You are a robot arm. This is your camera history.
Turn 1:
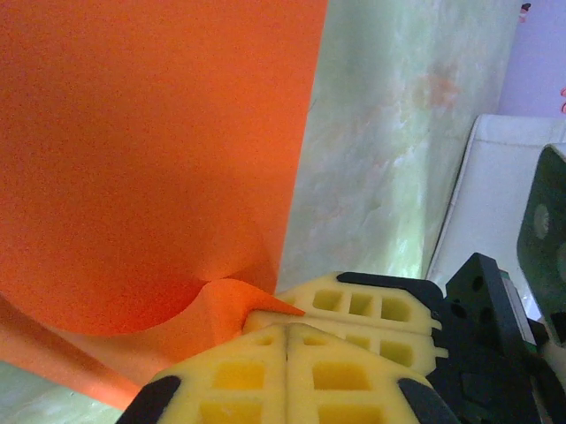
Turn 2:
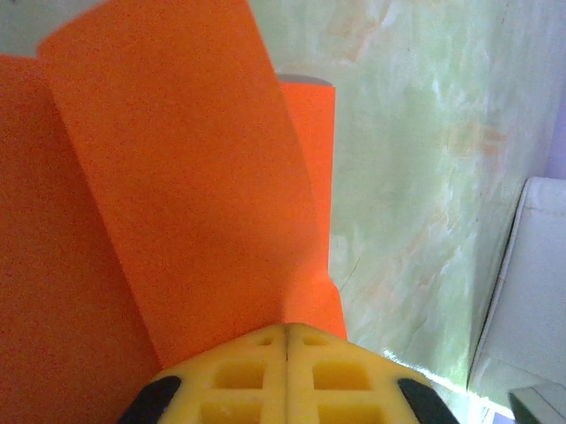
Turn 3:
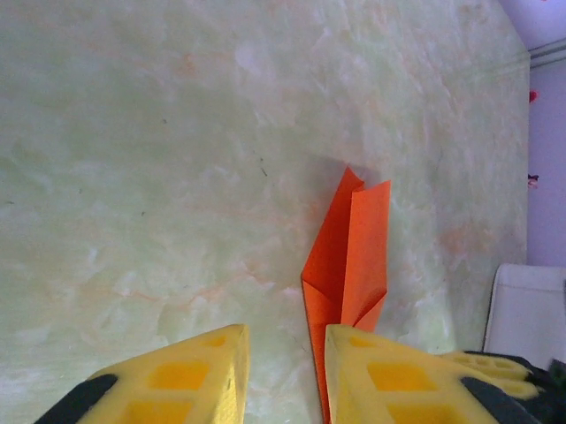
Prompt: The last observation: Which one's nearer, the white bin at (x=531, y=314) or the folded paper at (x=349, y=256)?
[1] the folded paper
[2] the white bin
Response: 1

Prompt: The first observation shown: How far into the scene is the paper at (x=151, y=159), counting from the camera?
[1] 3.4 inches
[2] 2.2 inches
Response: 1

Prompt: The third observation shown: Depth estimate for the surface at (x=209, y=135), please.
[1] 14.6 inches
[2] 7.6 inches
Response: 2

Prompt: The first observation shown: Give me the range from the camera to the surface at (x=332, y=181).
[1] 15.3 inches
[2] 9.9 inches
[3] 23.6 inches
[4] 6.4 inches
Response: 4

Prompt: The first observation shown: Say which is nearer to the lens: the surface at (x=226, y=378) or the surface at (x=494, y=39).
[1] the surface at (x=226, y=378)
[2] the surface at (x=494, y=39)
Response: 1

